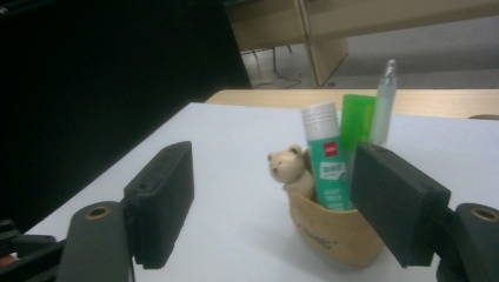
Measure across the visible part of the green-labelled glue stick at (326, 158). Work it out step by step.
True size ~ 2.5 cm
Endpoints: (311, 161), (344, 155)
Apparent size = sqrt((344 - 311)**2 + (161 - 155)**2) = 34 px
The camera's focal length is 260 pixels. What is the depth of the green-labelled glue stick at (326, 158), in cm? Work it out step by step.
Distance from the camera = focal length * true size / apparent size = 260 * 2.5 / 34 = 19.1 cm
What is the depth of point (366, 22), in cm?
143.1
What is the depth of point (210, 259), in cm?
26.6
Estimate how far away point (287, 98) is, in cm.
52.2
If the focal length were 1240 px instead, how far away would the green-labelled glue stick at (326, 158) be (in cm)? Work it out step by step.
Distance from the camera = focal length * true size / apparent size = 1240 * 2.5 / 34 = 91.2 cm
